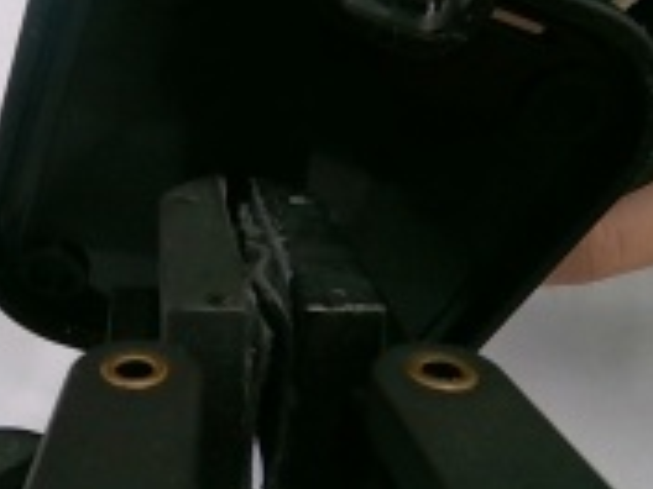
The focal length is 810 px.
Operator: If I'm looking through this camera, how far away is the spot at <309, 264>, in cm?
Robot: Roughly 8.5 cm.
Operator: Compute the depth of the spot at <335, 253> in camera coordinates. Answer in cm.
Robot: It's about 8.8 cm away.
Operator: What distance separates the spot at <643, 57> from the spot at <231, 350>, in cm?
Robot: approx 5.3 cm
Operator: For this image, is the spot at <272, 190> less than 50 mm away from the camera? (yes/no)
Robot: No
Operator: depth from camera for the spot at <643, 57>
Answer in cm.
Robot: 9.3 cm from the camera.
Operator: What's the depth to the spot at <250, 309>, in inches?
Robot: Roughly 3.2 in from the viewpoint.
